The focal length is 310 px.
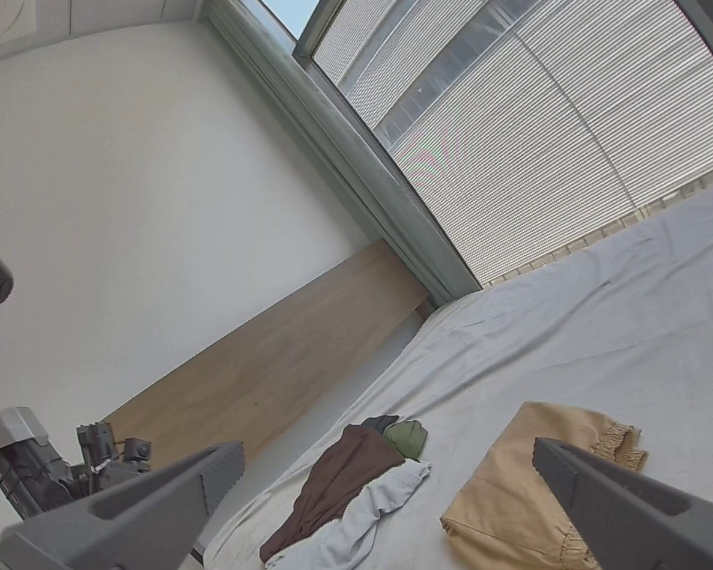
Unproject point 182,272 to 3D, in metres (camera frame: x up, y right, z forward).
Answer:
(0.049, -0.664, 1.117)

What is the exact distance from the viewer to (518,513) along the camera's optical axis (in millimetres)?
288

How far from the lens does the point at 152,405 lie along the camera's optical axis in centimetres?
86.7

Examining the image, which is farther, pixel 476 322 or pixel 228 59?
pixel 228 59

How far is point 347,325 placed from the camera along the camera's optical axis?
1.309 metres

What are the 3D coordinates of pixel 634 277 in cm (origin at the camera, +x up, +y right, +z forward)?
(2.0, 65.3, 56.8)

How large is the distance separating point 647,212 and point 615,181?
0.546 ft

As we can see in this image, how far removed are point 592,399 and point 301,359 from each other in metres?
0.965

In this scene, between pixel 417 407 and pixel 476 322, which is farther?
pixel 476 322

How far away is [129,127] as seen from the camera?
1205 millimetres

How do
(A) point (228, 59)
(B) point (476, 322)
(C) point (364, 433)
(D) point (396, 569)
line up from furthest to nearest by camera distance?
(A) point (228, 59)
(B) point (476, 322)
(C) point (364, 433)
(D) point (396, 569)

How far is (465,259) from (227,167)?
4.043 ft

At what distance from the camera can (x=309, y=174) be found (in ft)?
5.321

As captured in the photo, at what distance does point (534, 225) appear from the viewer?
3.804 ft

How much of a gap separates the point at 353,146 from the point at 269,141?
494 mm

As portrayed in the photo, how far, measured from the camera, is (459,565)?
1.007 ft

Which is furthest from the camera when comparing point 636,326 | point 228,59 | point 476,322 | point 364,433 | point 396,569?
point 228,59

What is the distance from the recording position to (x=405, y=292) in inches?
60.00

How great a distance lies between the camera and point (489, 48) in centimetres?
95.9

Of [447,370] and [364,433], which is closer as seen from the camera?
[364,433]

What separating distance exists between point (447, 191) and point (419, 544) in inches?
52.92

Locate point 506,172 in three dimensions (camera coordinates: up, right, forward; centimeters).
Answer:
(46.8, 61.0, 115.4)

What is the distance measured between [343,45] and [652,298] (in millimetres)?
1718
